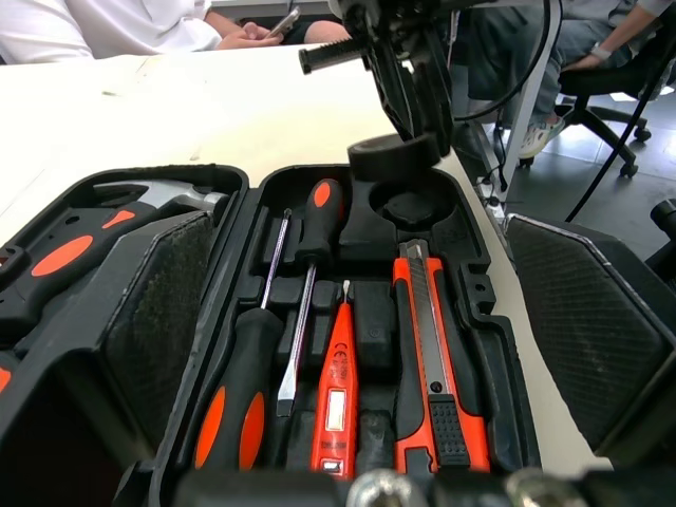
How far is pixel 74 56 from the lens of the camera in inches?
29.92

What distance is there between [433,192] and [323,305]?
12.8 cm

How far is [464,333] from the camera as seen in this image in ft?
0.66

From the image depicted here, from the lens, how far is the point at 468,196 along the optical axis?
325 millimetres

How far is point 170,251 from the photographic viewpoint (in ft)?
0.24

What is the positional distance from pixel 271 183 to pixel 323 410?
17.5cm

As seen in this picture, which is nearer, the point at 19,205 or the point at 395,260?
the point at 395,260

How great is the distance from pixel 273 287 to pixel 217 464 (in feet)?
0.31

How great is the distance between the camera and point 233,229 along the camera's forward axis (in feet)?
0.84

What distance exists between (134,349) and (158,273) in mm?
13

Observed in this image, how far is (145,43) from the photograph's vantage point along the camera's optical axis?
2.635 ft

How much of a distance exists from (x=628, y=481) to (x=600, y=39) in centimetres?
153.7

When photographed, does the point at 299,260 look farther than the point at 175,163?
No

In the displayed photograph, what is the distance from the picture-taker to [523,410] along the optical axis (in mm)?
162

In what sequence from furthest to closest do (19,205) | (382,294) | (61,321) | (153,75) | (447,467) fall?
(153,75), (19,205), (382,294), (447,467), (61,321)

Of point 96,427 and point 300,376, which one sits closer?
point 96,427

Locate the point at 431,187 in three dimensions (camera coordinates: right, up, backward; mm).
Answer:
(66, 47, -293)

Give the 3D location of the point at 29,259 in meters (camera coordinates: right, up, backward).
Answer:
(-0.190, -0.004, -0.247)

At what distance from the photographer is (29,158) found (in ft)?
1.34

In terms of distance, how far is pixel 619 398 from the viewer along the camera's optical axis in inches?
2.47

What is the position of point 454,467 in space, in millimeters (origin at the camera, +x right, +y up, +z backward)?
(43, -80, -152)

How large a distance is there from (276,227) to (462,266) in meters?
0.12

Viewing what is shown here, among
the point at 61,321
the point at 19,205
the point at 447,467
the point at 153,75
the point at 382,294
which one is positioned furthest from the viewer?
the point at 153,75
